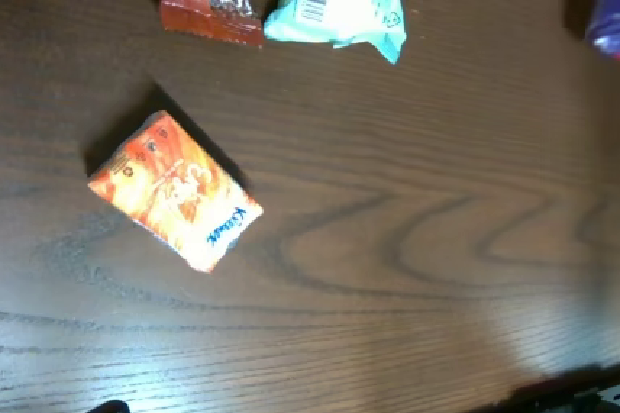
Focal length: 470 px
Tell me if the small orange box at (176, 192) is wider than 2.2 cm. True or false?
True
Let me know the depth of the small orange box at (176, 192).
The camera is 23.7 cm from the small orange box at (176, 192).
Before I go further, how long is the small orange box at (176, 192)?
My estimate is 7.3 cm.
